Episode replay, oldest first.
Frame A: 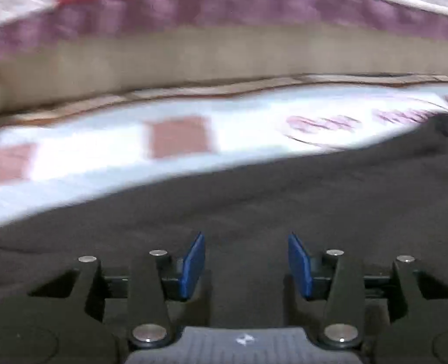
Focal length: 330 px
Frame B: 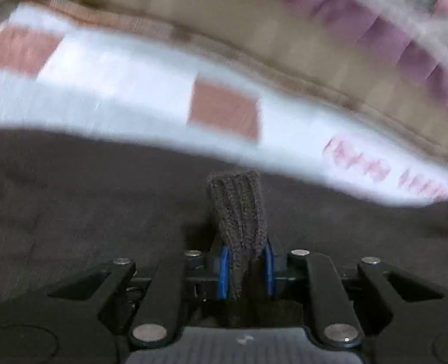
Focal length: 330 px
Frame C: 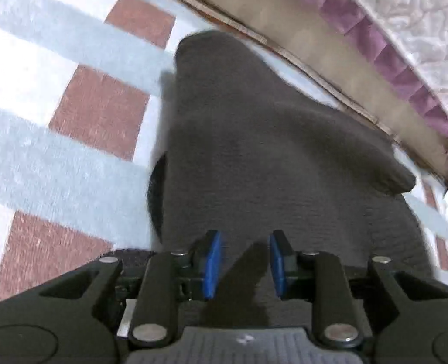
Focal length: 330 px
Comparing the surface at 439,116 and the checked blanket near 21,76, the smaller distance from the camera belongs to the checked blanket near 21,76.
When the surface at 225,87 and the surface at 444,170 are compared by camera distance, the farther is the surface at 444,170.
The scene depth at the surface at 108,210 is 0.215 m.
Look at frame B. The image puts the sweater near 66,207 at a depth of 0.162 m.
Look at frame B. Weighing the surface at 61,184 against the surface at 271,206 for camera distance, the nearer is the surface at 61,184.
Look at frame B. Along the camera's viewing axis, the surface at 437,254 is 0.265 m out.
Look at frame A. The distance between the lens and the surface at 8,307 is 0.061 m.
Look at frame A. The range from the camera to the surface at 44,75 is 0.373 m.
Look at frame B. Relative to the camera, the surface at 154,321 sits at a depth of 0.068 m.
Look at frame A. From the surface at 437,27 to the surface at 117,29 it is 0.502 m.
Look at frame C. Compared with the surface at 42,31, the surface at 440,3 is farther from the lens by 0.096 m.
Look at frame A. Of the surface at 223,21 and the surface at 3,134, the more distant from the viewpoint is the surface at 223,21.
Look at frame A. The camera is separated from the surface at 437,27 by 0.418 m.
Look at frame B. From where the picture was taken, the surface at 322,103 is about 0.381 m away.
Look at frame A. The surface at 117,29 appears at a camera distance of 0.352 m.
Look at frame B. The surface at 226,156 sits 0.267 m from the camera.
